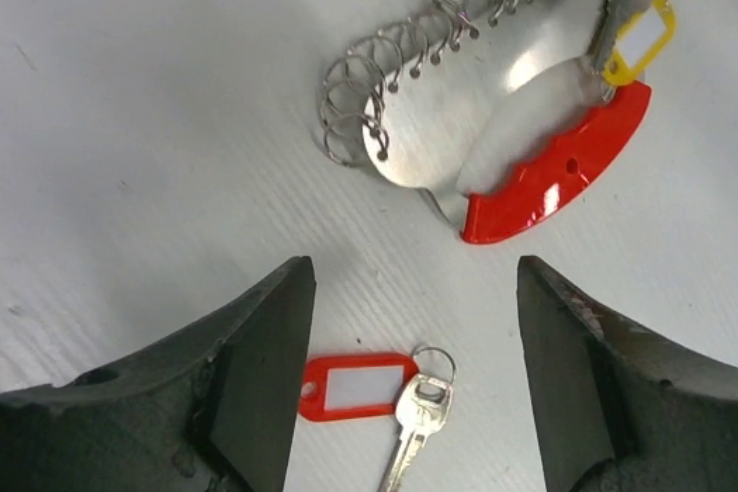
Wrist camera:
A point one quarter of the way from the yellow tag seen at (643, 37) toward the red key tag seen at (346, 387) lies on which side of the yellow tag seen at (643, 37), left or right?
left
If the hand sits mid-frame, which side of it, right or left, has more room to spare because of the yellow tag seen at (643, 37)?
left
